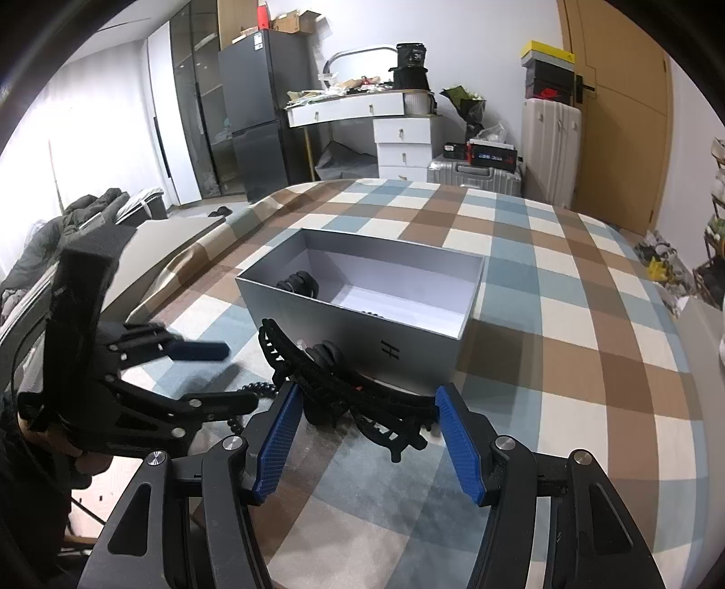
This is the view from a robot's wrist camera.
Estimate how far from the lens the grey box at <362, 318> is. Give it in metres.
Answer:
0.166
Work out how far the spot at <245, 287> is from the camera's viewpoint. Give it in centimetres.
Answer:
21.0
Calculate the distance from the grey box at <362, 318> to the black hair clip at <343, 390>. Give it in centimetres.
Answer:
5.9
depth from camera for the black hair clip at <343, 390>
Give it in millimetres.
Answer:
115
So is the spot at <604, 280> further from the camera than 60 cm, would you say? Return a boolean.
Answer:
False
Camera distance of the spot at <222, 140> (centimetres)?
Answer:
182.2
